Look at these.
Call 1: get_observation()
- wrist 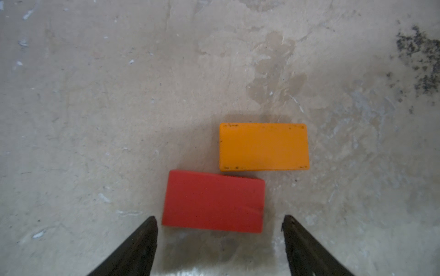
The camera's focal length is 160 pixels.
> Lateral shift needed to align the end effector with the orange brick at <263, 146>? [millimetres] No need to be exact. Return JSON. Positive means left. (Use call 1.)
{"left_mm": -29}
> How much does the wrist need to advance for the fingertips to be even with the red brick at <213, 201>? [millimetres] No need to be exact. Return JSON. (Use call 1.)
{"estimate_mm": 5}
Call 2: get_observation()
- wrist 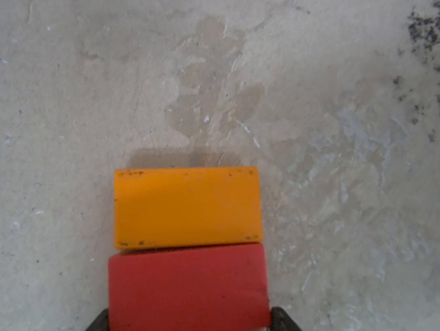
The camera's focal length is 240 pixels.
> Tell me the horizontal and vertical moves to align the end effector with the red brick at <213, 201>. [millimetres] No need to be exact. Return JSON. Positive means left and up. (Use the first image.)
{"left_mm": 3, "up_mm": 13}
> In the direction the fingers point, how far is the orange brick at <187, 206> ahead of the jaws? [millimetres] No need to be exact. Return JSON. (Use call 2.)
{"estimate_mm": 17}
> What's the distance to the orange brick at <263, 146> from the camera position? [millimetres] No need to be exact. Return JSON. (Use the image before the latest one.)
{"estimate_mm": 98}
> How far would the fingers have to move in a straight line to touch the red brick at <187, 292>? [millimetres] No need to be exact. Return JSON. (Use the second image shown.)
{"estimate_mm": 16}
